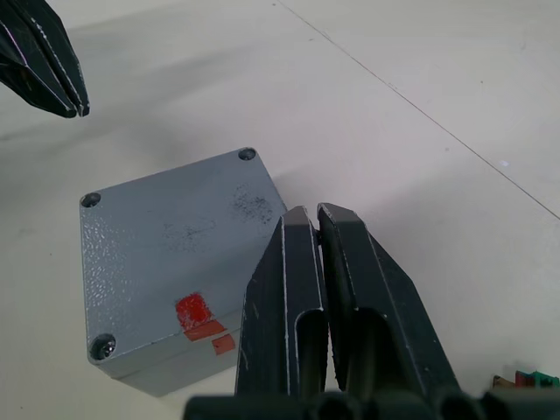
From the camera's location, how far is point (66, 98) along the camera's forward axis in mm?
122

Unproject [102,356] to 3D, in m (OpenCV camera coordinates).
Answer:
(-0.057, 0.049, 0.110)

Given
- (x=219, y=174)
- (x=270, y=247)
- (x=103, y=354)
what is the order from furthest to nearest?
(x=219, y=174), (x=103, y=354), (x=270, y=247)

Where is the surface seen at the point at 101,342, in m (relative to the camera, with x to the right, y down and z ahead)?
(-0.058, 0.045, 0.113)

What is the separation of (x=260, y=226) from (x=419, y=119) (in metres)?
0.209

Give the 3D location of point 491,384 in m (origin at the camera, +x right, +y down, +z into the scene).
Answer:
(0.103, 0.086, 0.163)

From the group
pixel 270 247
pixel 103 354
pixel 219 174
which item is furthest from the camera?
pixel 219 174

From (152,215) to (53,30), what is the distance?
2.98 inches

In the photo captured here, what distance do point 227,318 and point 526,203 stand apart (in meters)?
0.220

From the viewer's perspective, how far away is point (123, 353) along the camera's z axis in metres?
0.111

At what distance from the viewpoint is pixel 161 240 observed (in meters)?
0.133

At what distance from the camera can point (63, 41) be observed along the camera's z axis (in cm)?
12.6

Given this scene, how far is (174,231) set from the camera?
5.34 inches

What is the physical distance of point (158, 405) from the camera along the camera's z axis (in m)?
0.156

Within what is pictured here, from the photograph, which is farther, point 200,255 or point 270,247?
point 200,255

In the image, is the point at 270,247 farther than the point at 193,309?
No

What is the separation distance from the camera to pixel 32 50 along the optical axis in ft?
0.383

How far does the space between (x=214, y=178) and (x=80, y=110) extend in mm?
56

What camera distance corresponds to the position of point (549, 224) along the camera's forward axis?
0.723ft

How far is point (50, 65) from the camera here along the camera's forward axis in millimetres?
119

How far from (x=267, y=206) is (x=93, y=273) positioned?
0.070m

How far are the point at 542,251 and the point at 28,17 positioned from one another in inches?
11.04
